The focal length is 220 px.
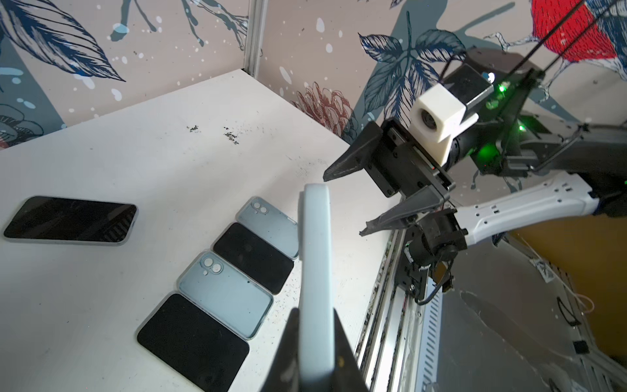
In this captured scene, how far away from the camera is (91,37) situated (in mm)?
434

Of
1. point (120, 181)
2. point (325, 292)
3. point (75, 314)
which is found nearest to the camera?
point (325, 292)

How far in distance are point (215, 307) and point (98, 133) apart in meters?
0.432

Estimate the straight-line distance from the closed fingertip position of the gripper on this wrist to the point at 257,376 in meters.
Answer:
0.324

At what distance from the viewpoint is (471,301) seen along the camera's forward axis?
542mm

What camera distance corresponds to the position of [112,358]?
0.953 feet

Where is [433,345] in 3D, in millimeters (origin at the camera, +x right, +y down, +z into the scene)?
(246, 292, 446)

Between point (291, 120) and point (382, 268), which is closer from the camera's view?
point (382, 268)

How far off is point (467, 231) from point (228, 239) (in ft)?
1.532

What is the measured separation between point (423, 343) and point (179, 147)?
662mm

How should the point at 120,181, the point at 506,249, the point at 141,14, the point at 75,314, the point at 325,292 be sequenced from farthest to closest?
the point at 506,249 → the point at 141,14 → the point at 120,181 → the point at 75,314 → the point at 325,292

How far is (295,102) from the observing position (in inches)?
33.60

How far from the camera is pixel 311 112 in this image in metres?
0.841

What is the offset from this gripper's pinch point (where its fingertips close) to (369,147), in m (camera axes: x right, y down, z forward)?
(0.066, -0.097, 0.156)

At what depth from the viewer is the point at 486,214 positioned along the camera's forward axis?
433 mm

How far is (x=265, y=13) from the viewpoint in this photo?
720 millimetres

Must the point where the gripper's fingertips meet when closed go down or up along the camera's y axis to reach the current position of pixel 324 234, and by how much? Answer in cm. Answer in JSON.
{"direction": "up", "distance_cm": 3.6}

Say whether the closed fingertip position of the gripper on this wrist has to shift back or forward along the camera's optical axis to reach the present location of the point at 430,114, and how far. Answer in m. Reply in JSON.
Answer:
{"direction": "forward", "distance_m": 0.079}

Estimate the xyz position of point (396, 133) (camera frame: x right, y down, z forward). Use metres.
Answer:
(0.096, -0.062, 0.251)

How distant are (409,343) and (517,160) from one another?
0.359 m

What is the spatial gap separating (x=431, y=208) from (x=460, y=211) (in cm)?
31.2

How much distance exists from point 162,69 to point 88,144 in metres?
0.260

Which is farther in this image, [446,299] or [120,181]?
[446,299]

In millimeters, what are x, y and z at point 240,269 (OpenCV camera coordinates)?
(-130, 133, 401)

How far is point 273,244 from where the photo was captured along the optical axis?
455mm

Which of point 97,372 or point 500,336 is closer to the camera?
point 97,372

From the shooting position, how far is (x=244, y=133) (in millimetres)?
622
